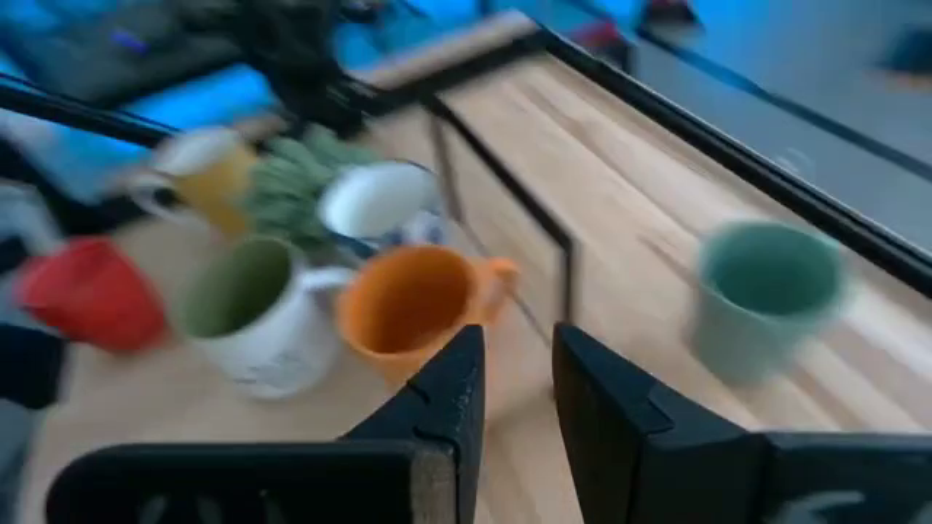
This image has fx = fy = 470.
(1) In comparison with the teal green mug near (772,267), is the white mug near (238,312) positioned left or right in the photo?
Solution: left
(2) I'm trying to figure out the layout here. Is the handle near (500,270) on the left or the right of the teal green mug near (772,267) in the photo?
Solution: left
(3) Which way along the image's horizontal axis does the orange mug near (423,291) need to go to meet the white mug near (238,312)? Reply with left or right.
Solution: left
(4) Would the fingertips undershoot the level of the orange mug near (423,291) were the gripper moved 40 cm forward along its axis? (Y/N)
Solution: N
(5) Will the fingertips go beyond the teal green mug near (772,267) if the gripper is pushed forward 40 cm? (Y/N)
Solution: Y
